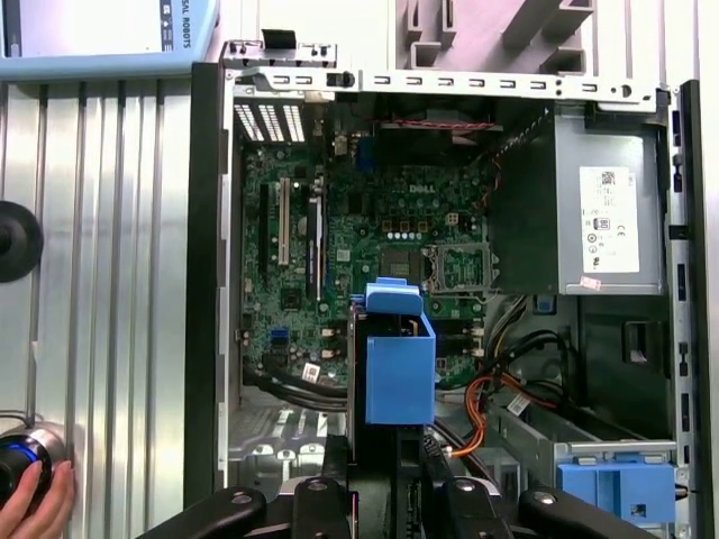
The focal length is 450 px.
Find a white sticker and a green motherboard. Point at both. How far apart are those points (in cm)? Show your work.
White sticker: pixel (608, 188), depth ~ 32.4 cm
Green motherboard: pixel (322, 241), depth ~ 38.3 cm
Difference across the image ~ 21.7 cm
Depth difference = 38.3 - 32.4 = 5.9 cm
Straight-line distance = sqrt(difference across the image**2 + depth difference**2) = sqrt(21.7**2 + 5.9**2) = 22.5 cm
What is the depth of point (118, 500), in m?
0.45
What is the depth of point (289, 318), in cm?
44.5
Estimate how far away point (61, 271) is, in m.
0.45
